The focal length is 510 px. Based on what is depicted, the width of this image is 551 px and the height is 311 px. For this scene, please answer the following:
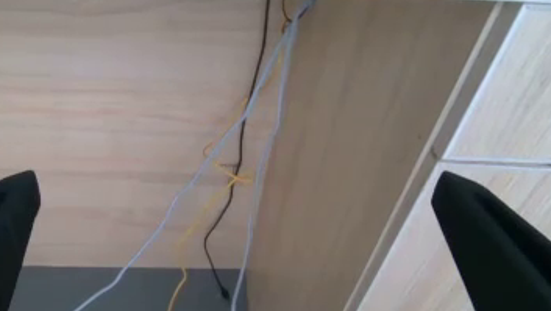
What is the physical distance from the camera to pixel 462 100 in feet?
1.304

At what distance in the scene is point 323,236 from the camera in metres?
0.701

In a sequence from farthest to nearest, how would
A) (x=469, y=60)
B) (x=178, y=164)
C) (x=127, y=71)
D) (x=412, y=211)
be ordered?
(x=178, y=164) → (x=127, y=71) → (x=412, y=211) → (x=469, y=60)

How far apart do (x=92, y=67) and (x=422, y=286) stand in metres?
0.651

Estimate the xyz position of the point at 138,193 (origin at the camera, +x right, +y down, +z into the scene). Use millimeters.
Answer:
(-295, 81, 1104)

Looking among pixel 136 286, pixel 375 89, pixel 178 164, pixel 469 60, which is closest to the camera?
pixel 469 60

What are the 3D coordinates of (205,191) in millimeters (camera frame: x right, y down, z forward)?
(-151, 78, 1116)

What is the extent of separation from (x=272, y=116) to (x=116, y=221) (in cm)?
44.0

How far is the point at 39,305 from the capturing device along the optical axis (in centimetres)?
114.4

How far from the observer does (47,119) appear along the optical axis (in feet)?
3.133

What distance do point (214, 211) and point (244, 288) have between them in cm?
22.6

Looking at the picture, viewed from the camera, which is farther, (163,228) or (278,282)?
(163,228)

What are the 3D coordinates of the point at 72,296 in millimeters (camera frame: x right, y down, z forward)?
(-478, 331, 1172)

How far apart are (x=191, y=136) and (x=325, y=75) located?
1.243 ft

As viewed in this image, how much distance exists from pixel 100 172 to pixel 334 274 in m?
0.602

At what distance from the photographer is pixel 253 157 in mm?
1061

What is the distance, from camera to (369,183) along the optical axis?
56.0cm

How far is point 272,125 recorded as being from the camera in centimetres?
101.6

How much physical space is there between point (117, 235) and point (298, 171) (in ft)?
1.820

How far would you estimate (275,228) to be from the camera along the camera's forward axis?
0.983 meters

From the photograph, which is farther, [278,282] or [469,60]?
[278,282]

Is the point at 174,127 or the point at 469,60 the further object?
the point at 174,127

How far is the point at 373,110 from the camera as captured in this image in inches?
22.15
